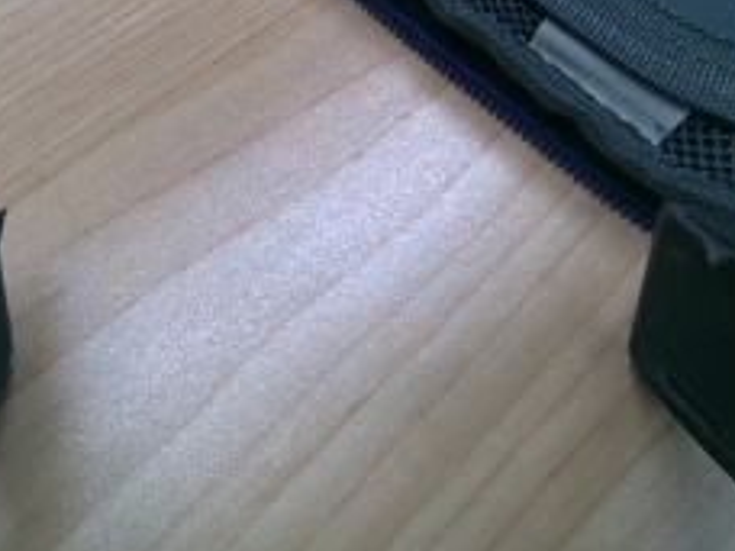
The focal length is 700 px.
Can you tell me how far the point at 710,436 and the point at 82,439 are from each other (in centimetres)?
7.5

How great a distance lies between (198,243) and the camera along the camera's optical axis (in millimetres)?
102

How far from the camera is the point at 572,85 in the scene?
0.11 meters

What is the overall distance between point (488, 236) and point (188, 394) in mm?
50

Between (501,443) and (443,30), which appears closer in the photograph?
(501,443)

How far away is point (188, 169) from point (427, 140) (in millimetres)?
38

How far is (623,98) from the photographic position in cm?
10.8

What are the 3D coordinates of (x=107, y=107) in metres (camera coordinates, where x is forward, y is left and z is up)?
(0.108, 0.042, 0.027)

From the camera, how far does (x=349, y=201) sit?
4.25 inches

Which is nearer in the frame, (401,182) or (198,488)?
(198,488)

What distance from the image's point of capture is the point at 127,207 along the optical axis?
4.04 inches

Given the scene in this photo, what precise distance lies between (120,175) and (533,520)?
3.00 inches

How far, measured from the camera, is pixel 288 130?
0.364 feet

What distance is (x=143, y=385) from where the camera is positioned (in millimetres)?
94

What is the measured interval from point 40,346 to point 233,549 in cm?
3.8

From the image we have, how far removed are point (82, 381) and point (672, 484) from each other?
8.0 cm

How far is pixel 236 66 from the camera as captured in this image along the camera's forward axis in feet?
0.38

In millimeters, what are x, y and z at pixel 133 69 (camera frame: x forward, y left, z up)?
(112, 39, 35)

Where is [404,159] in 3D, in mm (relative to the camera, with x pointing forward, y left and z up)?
(112, -5, 18)

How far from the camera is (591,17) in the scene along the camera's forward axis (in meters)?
0.11
